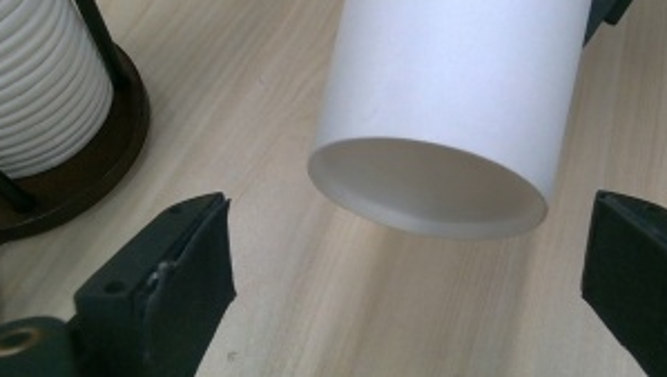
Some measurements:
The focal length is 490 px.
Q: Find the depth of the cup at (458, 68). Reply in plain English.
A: In this image, the depth of the cup at (458, 68) is roughly 0.082 meters.
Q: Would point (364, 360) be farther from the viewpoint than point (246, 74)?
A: No
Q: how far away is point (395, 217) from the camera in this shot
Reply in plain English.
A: In this image, the depth of point (395, 217) is roughly 0.132 meters.
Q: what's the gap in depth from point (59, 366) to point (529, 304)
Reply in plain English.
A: Measured from the camera, point (529, 304) sits behind point (59, 366) by 0.136 meters.
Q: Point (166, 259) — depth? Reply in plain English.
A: Point (166, 259) sits 0.075 meters from the camera.
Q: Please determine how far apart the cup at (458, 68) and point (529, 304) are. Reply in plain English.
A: As the crow flies, the cup at (458, 68) to point (529, 304) is 0.144 meters.
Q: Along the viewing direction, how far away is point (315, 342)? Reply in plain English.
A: Point (315, 342) lies at roughly 0.184 meters from the camera.
